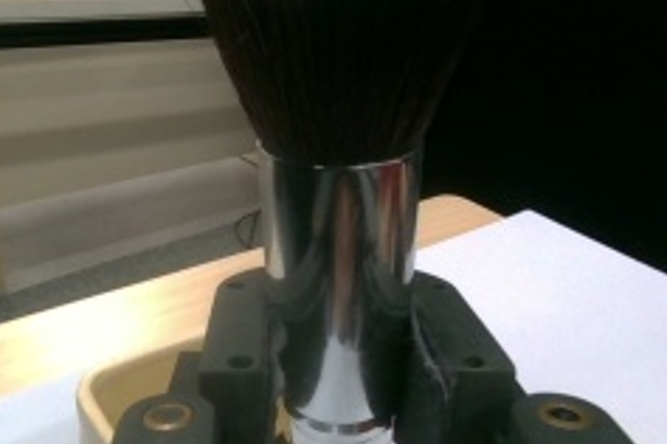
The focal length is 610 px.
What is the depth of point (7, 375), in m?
0.411
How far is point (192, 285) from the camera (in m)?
0.527
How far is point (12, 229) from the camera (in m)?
1.553
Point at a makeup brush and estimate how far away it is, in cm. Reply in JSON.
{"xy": [341, 21], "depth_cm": 5.9}
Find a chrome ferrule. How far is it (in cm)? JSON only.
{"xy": [341, 209], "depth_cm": 7.4}
